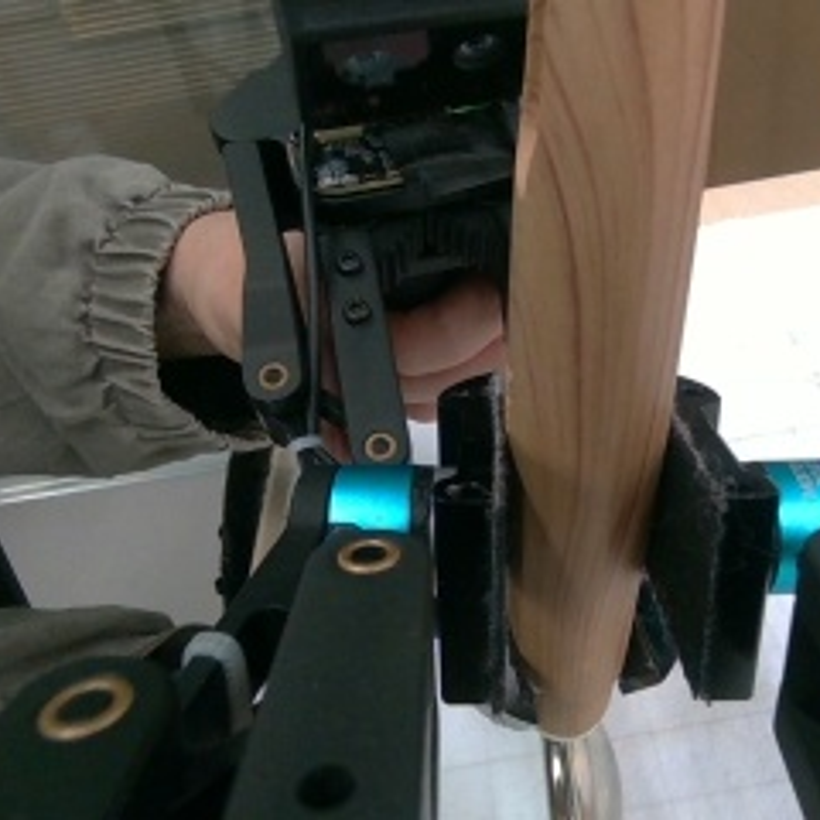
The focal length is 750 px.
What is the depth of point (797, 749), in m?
0.07
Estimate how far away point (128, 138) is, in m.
2.33
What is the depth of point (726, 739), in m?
0.21
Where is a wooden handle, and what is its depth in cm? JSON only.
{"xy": [623, 52], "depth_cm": 6.7}
